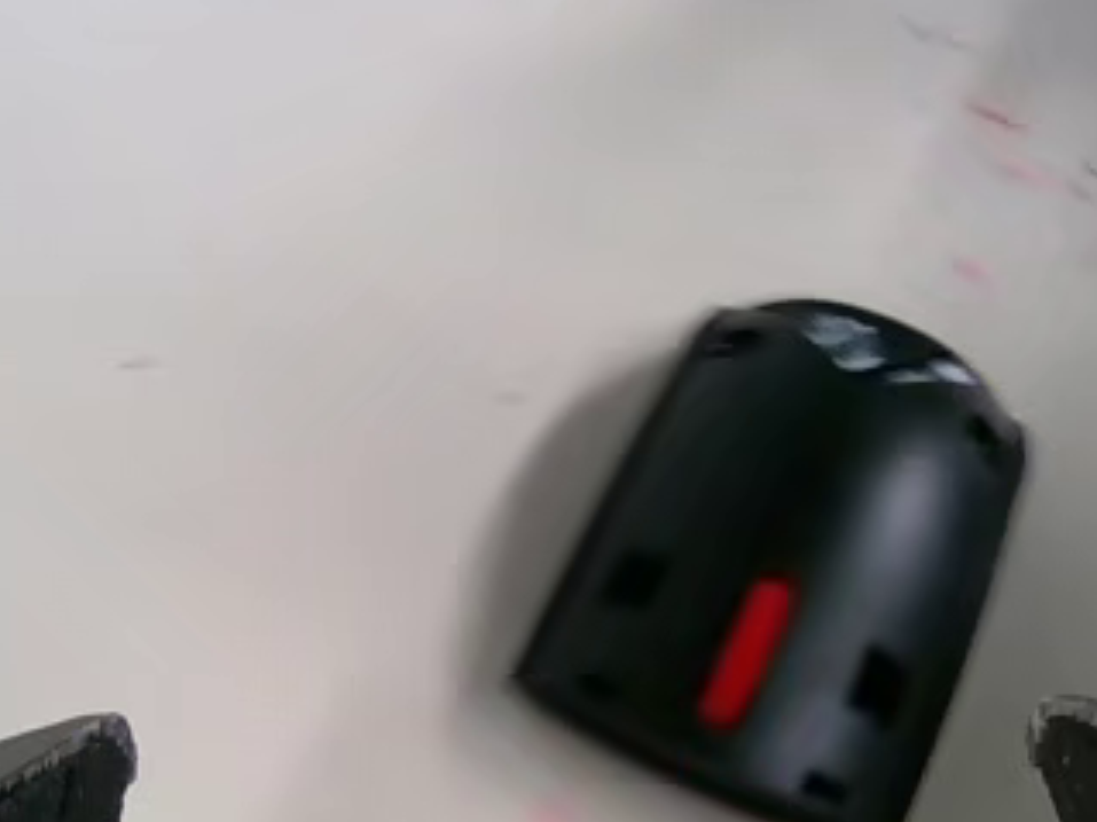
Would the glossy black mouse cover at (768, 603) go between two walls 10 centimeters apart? yes
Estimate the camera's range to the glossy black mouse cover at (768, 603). roughly 7.3 inches
